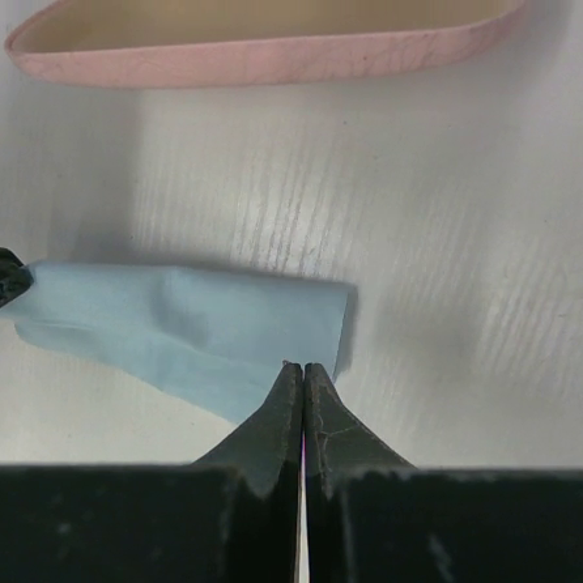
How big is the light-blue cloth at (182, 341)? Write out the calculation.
Physical span ≈ 13.4 cm
Edge pixels: (16, 324), (336, 357)
Apparent span = √((336 − 16)² + (357 − 324)²) = 322 px
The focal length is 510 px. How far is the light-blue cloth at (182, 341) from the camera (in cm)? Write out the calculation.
Depth = focal length × physical span / apparent span = 510 × 13.4 / 322 = 21.2 cm
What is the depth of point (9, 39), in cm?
16.2
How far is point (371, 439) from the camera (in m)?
0.090
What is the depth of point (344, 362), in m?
0.195
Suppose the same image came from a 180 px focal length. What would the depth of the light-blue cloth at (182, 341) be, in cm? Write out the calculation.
Depth = focal length × physical span / apparent span = 180 × 13.4 / 322 = 7.5 cm
